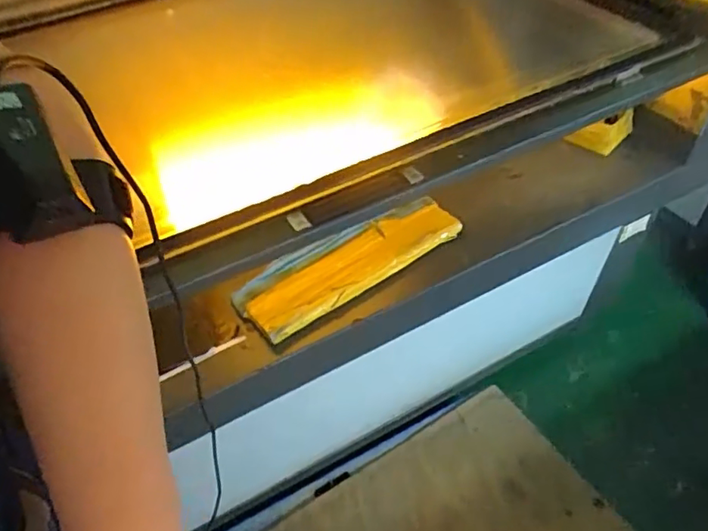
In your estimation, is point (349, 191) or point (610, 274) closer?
point (349, 191)

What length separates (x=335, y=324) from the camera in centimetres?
88.1

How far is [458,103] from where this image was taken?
1.521 m

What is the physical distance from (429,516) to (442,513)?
0.102ft

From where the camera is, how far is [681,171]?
1090mm

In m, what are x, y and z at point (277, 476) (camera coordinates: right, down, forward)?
(-0.170, 0.472, 1.246)

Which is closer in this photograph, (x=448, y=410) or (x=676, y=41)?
(x=676, y=41)

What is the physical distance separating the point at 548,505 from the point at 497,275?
578 millimetres

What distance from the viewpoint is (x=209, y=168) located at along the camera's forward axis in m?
1.374

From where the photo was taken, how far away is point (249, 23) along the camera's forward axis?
1.251 m

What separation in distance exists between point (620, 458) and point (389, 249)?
1.011 m

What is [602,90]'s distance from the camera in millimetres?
848

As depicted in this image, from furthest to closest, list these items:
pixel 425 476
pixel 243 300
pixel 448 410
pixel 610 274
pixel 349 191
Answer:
pixel 610 274 → pixel 448 410 → pixel 425 476 → pixel 243 300 → pixel 349 191

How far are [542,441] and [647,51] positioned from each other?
2.795ft

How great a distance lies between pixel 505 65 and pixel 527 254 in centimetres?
71.0

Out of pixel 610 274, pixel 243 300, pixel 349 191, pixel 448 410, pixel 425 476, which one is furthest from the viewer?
pixel 610 274

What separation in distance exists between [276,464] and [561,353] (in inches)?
33.99

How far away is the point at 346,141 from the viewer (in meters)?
1.420

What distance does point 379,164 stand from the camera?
759 millimetres

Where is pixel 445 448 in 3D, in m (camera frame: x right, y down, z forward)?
(0.215, 0.433, 1.318)

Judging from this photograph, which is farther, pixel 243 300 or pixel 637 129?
pixel 637 129

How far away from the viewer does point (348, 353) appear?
92.3 cm

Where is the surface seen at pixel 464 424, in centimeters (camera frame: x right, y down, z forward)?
(26.8, 38.6, 135.3)
